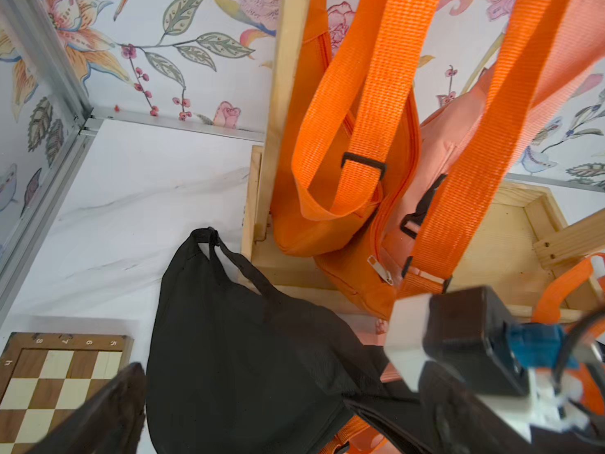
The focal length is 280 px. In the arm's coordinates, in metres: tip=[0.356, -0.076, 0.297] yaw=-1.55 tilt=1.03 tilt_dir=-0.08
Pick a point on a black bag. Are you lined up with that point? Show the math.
Black bag: at (259, 362)
Where the gripper would land if lowered vertically: (247, 396)
Gap right in the image ≈ 0.011 m
Gap up in the image ≈ 0.030 m
Image right, in the arm's axes = (cos(yaw), sin(yaw)) = (cos(-1.55), sin(-1.55)) = (0.021, -1.000)
Image up, in the arm's axes = (-sin(yaw), cos(yaw)) = (1.000, 0.021)
Move = gap right × image right + gap up × image up = 0.011 × (0.021, -1.000) + 0.030 × (1.000, 0.021) = (0.030, -0.010) m
Target = tip + move = (0.356, -0.076) + (0.030, -0.010) = (0.386, -0.086) m
Length of the move = √(0.030² + (-0.010)²) = 0.032 m
Lined up (within 0.02 m)? 0.032 ≥ 0.02, so no
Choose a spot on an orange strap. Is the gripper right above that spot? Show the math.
Orange strap: at (393, 18)
Where the gripper would land if lowered vertically: (247, 396)
Gap right in the image ≈ 0.046 m
Gap up in the image ≈ 0.144 m
Image right, in the arm's axes = (cos(yaw), sin(yaw)) = (cos(-1.55), sin(-1.55)) = (0.021, -1.000)
Image up, in the arm's axes = (-sin(yaw), cos(yaw)) = (1.000, 0.021)
Move = gap right × image right + gap up × image up = 0.046 × (0.021, -1.000) + 0.144 × (1.000, 0.021) = (0.145, -0.043) m
Target = tip + move = (0.356, -0.076) + (0.145, -0.043) = (0.501, -0.119) m
Length of the move = √(0.145² + (-0.043)²) = 0.151 m
Lined up (within 0.02 m)? 0.151 ≥ 0.02, so no
